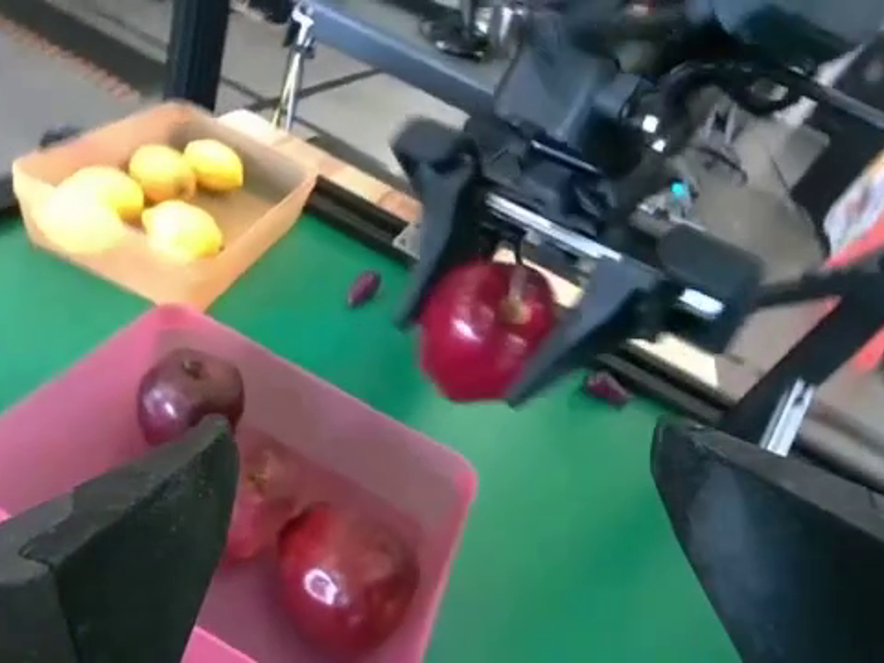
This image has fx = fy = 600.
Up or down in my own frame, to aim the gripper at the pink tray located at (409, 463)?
down
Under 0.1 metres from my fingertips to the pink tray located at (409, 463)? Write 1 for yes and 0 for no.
0
